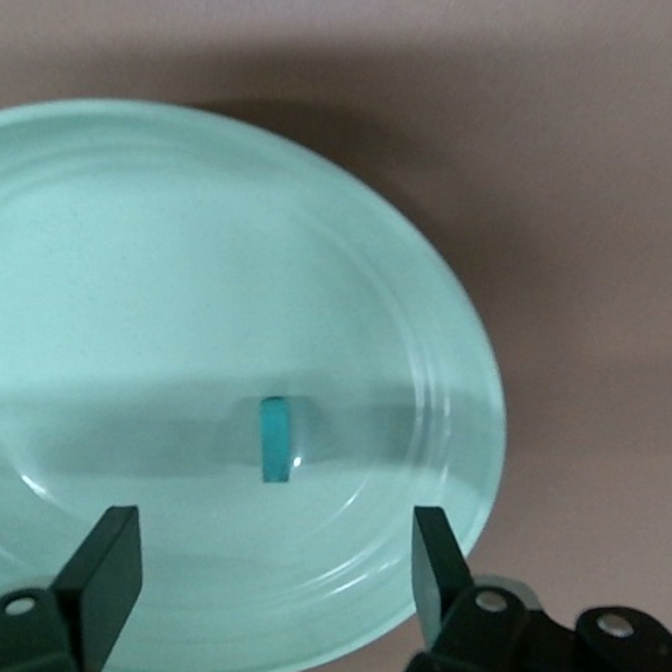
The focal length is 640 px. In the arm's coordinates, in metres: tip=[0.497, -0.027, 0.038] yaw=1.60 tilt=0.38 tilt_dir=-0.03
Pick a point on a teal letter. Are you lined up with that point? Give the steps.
Teal letter: at (279, 438)
Where the gripper would land: (282, 452)
Gap right in the picture ≈ -0.001 m
Gap up in the picture ≈ 0.004 m
Picture right, in the arm's axes = (cos(yaw), sin(yaw)) = (cos(1.60), sin(1.60)) = (-0.029, 1.000)
Picture up, in the arm's axes = (-sin(yaw), cos(yaw)) = (-1.000, -0.029)
Move = gap right × picture right + gap up × picture up = -0.001 × (-0.029, 1.000) + 0.004 × (-1.000, -0.029) = (-0.004, -0.001) m
New position = tip + move = (0.497, -0.027) + (-0.004, -0.001) = (0.493, -0.028) m
Length of the move = √((-0.004)² + (-0.001)²) = 0.004 m
Lined up (within 0.02 m)? 0.004 < 0.02, so yes
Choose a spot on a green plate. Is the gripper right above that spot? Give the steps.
Green plate: at (32, 302)
Where the gripper would land: (282, 452)
Gap right in the picture ≈ -0.071 m
Gap up in the picture ≈ 0.046 m
Picture right, in the arm's axes = (cos(yaw), sin(yaw)) = (cos(1.60), sin(1.60)) = (-0.029, 1.000)
Picture up, in the arm's axes = (-sin(yaw), cos(yaw)) = (-1.000, -0.029)
Move = gap right × picture right + gap up × picture up = -0.071 × (-0.029, 1.000) + 0.046 × (-1.000, -0.029) = (-0.044, -0.072) m
New position = tip + move = (0.497, -0.027) + (-0.044, -0.072) = (0.453, -0.099) m
Length of the move = √((-0.044)² + (-0.072)²) = 0.084 m
Lined up (within 0.02 m)? 0.084 ≥ 0.02, so no
